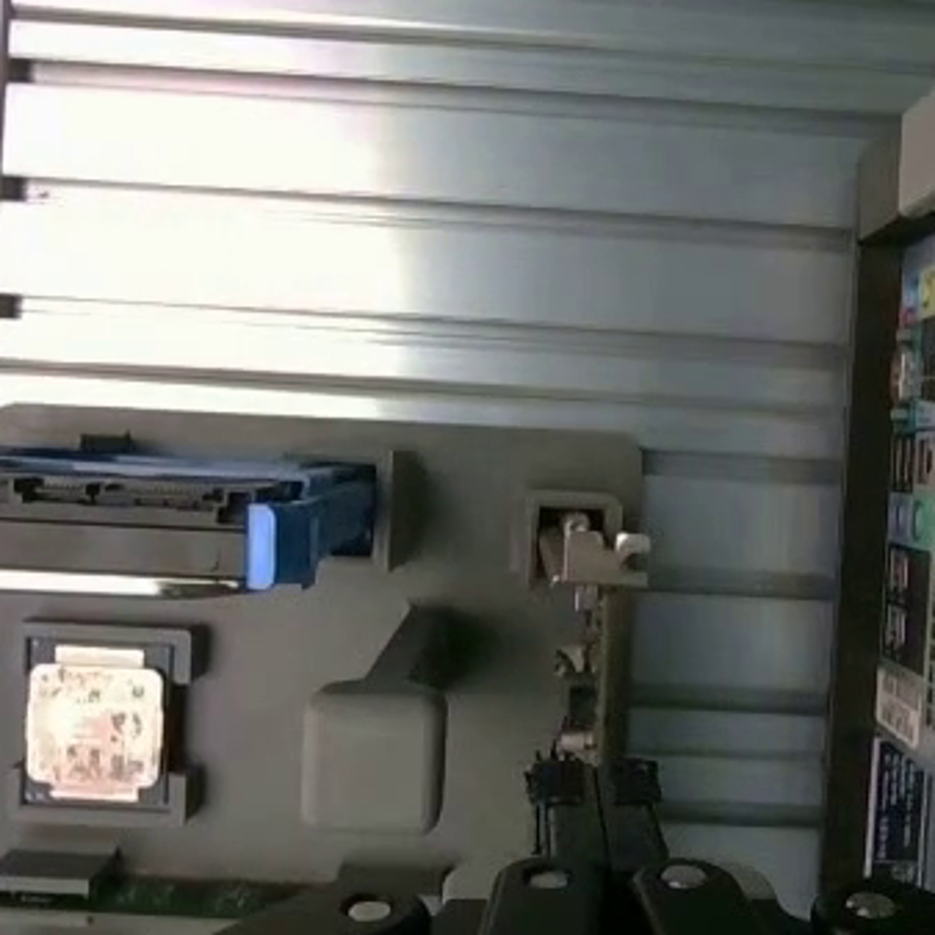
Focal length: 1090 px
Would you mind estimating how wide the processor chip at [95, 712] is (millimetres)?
44 mm
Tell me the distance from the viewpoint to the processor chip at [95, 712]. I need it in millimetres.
348 mm
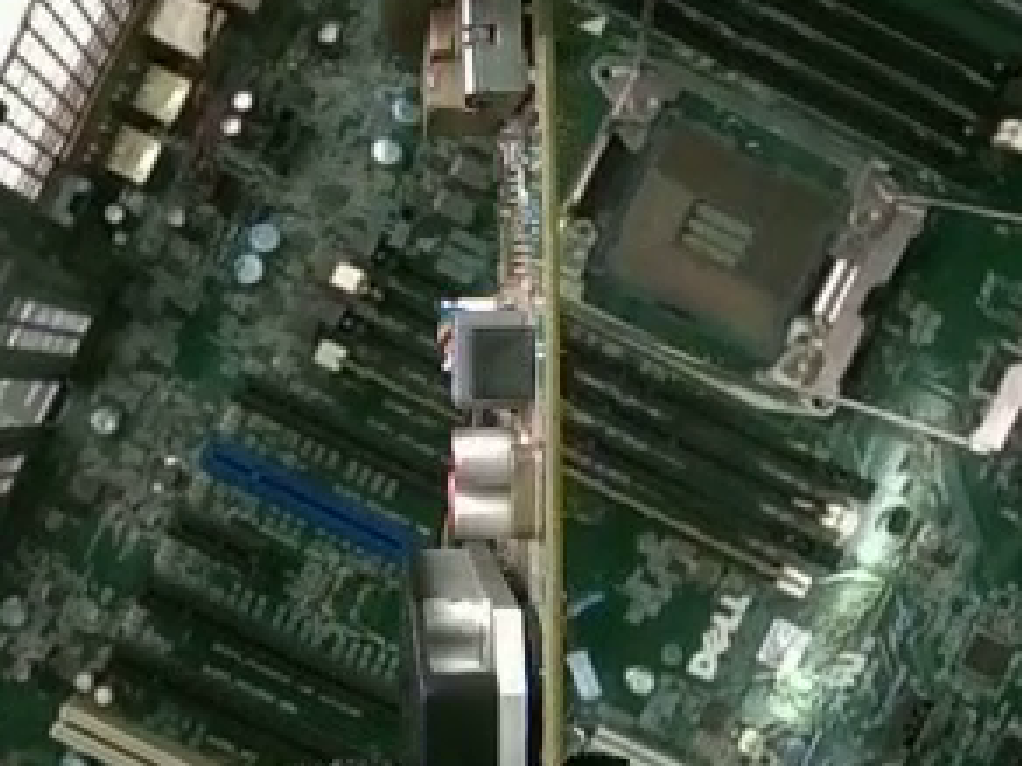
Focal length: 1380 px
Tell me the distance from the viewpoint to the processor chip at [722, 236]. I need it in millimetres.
386 mm
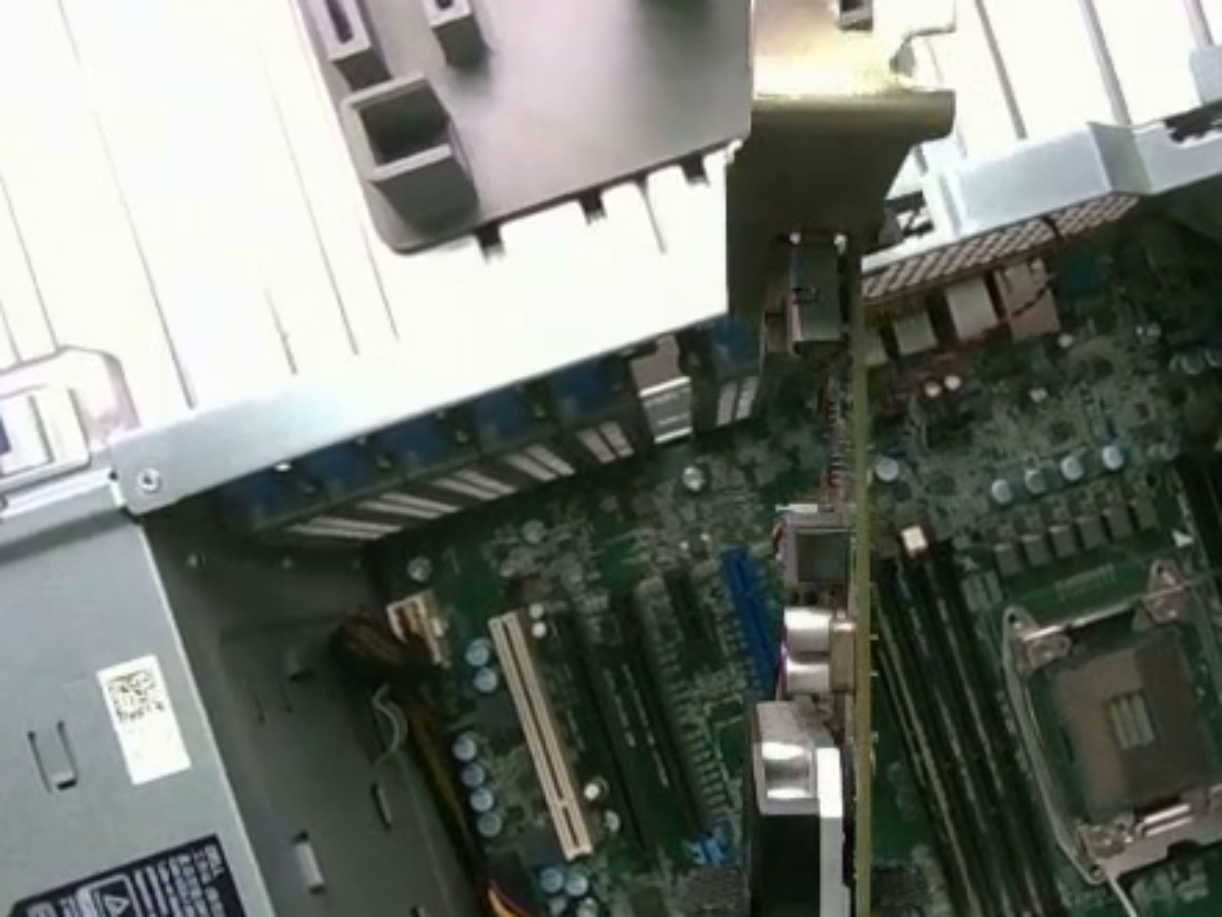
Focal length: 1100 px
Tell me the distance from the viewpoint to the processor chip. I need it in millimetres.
387 mm
